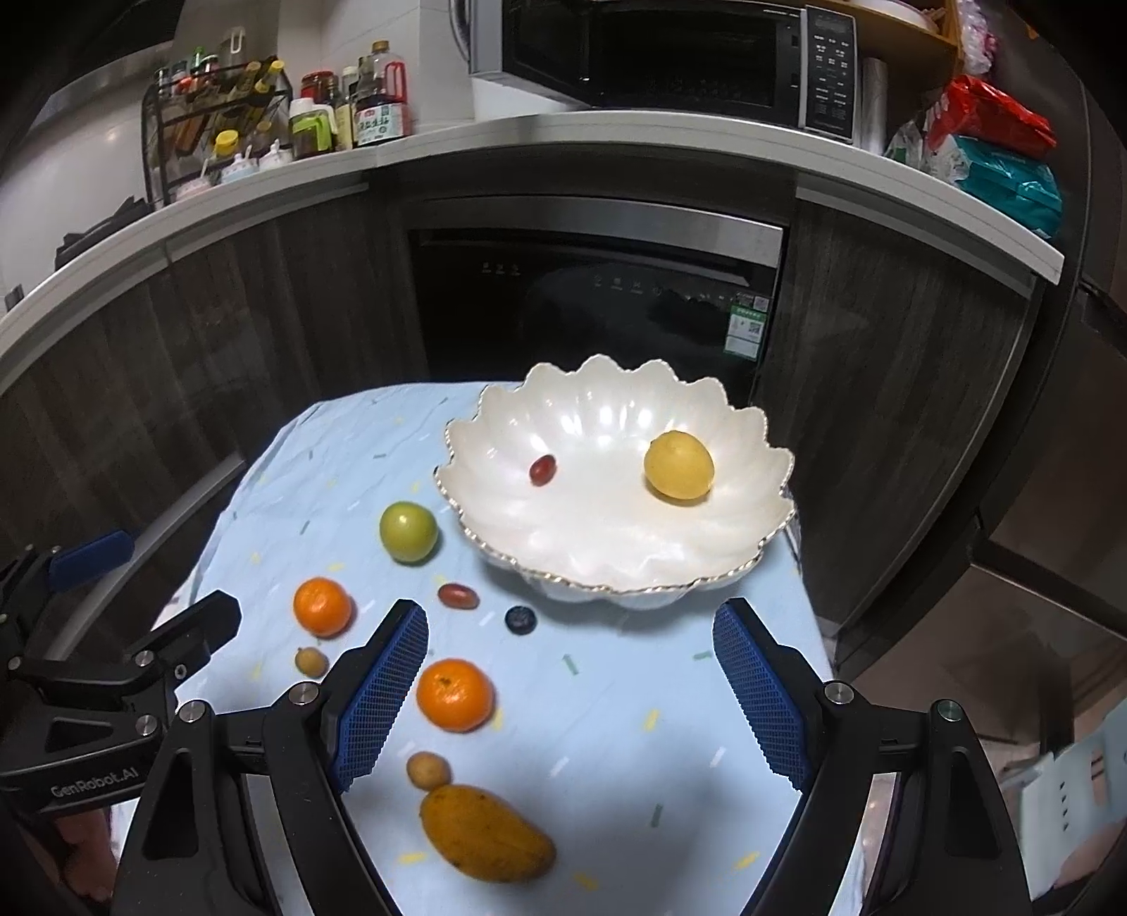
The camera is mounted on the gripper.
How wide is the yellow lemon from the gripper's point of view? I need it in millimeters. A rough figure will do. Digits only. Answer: 65
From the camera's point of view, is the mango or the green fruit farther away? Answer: green fruit
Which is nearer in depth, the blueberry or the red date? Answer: blueberry
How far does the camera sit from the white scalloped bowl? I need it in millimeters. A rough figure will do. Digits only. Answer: 339
